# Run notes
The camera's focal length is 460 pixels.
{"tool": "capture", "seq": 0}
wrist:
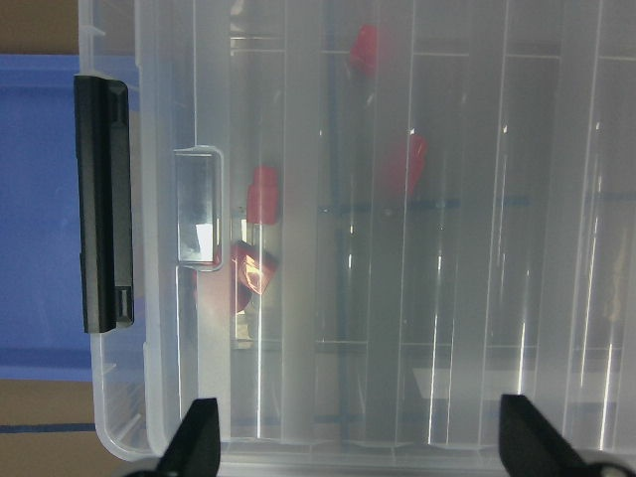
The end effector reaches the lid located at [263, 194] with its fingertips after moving 50 mm left, 71 mm up and 146 mm forward.
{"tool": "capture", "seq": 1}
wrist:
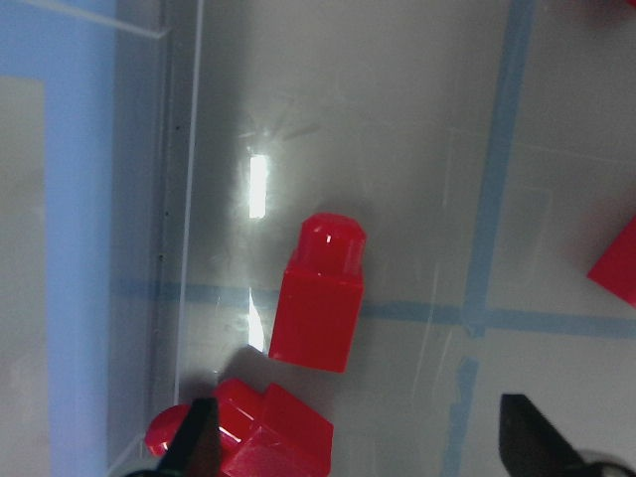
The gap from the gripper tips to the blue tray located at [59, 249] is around 112 mm.
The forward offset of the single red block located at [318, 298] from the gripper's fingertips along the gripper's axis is 17 mm.
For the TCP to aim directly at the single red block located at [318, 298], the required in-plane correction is 13 mm left and 34 mm up.
